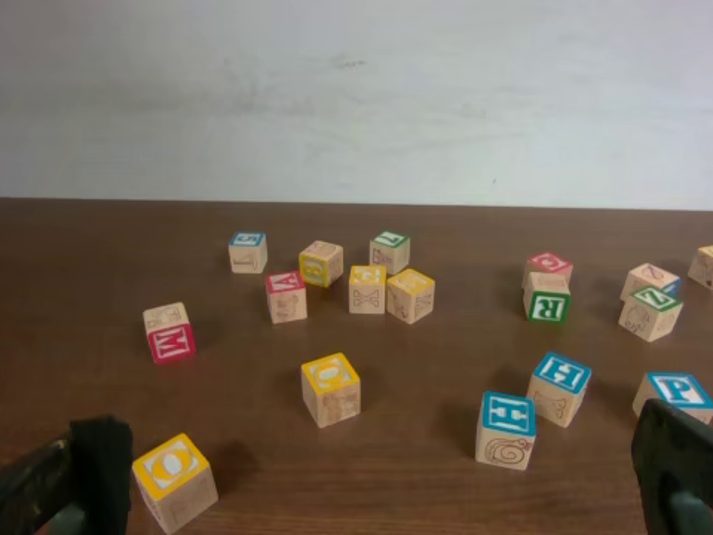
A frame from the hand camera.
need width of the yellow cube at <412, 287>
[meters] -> It measures about 0.039 m.
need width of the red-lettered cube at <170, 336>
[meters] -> It measures about 0.030 m.
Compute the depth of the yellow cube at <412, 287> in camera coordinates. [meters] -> Its depth is about 0.398 m.
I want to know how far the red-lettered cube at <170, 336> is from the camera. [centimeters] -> 35.5 cm or so.
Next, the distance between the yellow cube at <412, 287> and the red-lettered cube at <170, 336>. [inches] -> Best guess: 7.5 in.
